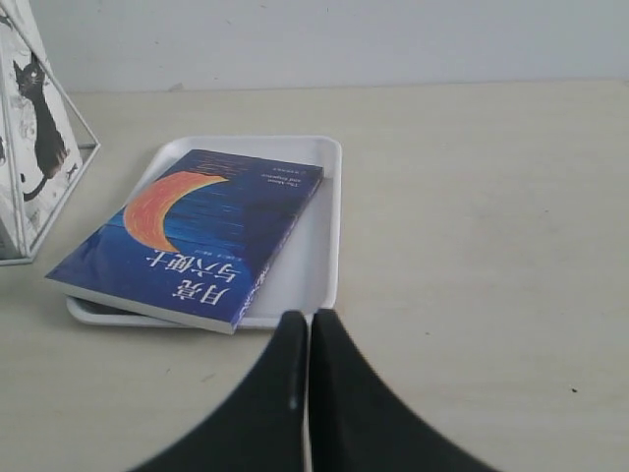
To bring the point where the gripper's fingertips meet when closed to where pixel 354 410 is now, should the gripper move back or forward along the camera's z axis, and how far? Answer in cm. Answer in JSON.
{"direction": "back", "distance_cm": 4.5}

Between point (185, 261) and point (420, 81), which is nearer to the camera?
point (185, 261)

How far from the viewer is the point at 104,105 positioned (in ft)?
2.119

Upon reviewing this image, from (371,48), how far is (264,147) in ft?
0.690

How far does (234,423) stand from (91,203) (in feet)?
1.468

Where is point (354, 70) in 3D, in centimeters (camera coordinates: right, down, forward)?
(5.4, -19.2, 64.0)

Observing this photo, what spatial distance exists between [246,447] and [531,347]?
29.2 cm

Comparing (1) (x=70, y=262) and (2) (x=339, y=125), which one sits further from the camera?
(2) (x=339, y=125)

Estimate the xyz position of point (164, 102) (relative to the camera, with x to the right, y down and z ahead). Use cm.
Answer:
(-19.7, -15.0, 64.5)

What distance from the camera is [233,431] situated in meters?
0.068

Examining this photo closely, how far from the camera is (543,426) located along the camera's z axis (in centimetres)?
26.9

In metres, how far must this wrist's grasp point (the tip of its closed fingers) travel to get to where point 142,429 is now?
0.210

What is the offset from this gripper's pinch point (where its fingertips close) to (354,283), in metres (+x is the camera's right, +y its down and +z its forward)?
(0.031, 0.019, 0.242)

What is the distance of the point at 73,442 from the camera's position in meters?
0.278

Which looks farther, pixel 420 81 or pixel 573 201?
pixel 420 81

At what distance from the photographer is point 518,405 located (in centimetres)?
27.9

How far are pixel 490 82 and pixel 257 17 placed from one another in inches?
12.29

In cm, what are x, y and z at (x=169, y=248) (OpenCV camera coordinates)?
(-11.1, 2.5, 37.5)

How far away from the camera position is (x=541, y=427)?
0.881 ft

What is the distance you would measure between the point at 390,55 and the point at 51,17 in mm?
434

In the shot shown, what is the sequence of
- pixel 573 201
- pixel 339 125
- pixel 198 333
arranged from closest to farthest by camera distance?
pixel 198 333, pixel 573 201, pixel 339 125

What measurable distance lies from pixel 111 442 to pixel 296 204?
0.225m

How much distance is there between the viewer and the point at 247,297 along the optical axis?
32.9 centimetres

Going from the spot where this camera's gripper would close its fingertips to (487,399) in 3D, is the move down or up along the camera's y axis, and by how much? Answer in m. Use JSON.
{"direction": "down", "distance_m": 0.075}

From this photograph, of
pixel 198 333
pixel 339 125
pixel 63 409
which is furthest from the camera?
pixel 339 125

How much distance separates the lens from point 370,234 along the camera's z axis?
0.408 m

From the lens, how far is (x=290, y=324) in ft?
0.346
